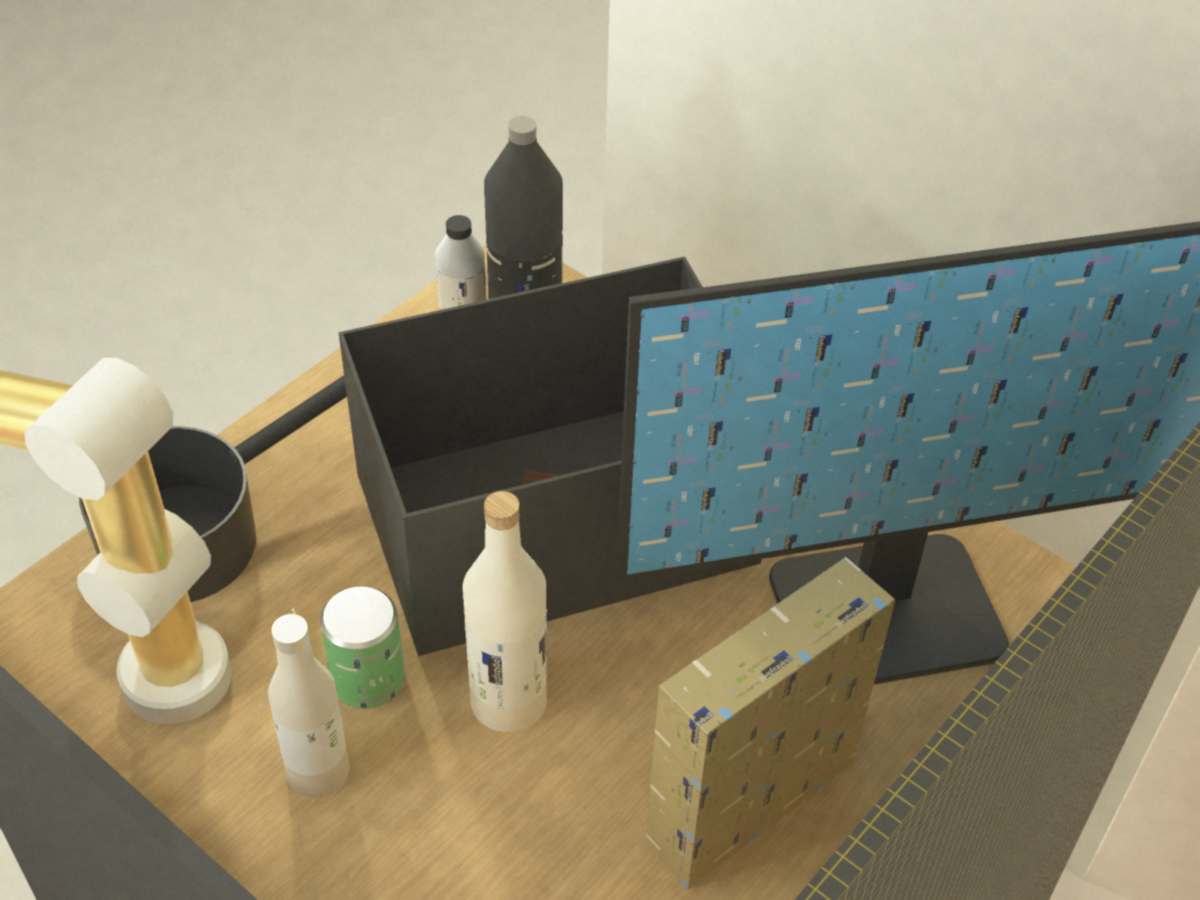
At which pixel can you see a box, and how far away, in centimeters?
(763, 720), 136.5 centimeters

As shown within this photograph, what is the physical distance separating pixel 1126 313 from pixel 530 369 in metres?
0.648

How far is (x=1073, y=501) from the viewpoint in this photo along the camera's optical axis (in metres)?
1.633

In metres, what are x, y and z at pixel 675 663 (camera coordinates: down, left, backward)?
(0.218, -0.077, -1.667)

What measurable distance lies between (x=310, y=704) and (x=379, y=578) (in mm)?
298

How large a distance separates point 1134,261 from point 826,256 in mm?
695

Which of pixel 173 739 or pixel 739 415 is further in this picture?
pixel 173 739

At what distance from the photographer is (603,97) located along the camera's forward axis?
3758 millimetres

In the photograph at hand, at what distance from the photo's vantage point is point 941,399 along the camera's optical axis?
147.1cm

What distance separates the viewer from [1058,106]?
170.0 cm

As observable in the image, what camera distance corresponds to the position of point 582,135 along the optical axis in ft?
12.009

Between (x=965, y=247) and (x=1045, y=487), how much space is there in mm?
399

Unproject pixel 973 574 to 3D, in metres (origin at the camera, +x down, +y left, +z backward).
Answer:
(0.133, -0.398, -1.740)

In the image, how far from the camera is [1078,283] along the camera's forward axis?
139.7 cm

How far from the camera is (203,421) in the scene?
3.049 metres

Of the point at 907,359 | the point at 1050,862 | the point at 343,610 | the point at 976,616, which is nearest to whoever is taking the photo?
the point at 907,359

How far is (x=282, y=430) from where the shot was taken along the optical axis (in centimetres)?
173.7

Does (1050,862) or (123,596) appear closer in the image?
(123,596)
